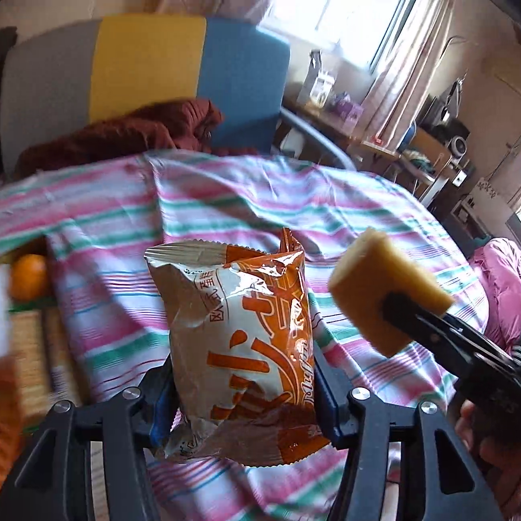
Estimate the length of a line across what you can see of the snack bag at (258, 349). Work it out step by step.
True size: about 5.8 cm
Endpoints: (171, 360), (312, 343)
Size in the image = sqrt((312 - 171)^2 + (360 - 343)^2) = 142 px
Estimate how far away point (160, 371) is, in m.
0.094
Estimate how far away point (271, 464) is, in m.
0.093
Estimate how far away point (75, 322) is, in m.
0.183
